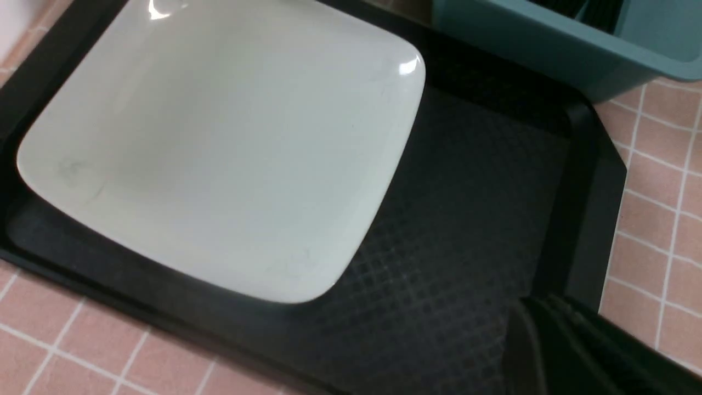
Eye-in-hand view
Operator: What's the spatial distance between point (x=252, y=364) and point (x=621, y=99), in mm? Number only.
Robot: 387
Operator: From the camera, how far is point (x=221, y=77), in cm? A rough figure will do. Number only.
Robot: 39
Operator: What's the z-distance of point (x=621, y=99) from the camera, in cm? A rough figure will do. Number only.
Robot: 45
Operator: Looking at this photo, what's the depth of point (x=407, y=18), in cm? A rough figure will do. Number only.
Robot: 43
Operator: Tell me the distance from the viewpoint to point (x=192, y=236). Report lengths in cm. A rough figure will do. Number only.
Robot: 35
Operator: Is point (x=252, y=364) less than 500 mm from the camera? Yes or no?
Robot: Yes
